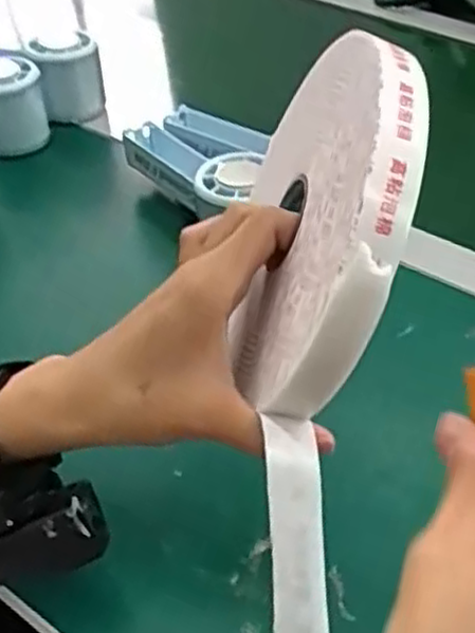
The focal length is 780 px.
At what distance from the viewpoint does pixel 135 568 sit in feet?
1.178

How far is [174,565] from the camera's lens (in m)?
0.359

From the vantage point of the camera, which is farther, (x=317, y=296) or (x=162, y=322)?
(x=162, y=322)

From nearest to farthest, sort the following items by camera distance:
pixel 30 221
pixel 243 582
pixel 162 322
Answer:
pixel 162 322 → pixel 243 582 → pixel 30 221

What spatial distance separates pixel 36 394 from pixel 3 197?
12.46 inches

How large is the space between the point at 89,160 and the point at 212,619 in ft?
1.288

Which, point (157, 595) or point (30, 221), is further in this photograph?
point (30, 221)

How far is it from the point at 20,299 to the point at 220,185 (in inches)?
6.32

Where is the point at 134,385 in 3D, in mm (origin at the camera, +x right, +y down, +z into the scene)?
(-38, 26, 302)

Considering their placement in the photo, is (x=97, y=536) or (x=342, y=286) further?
(x=97, y=536)

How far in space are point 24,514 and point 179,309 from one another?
100 mm

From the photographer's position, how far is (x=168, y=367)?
0.297 meters

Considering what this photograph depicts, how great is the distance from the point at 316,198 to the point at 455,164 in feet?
2.639

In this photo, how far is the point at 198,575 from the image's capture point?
0.353 m

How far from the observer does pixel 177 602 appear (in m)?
0.344

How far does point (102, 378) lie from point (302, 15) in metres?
0.675

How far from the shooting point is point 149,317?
0.984 ft

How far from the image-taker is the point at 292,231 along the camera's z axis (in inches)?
12.15

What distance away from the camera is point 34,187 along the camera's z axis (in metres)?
0.604

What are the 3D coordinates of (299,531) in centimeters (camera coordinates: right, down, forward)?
(2.3, 7.7, 27.9)

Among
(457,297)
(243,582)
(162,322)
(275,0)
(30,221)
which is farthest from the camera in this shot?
(275,0)

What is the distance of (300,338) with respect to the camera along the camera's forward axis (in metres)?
0.270

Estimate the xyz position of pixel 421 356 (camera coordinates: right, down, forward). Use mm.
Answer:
(116, 25, 482)
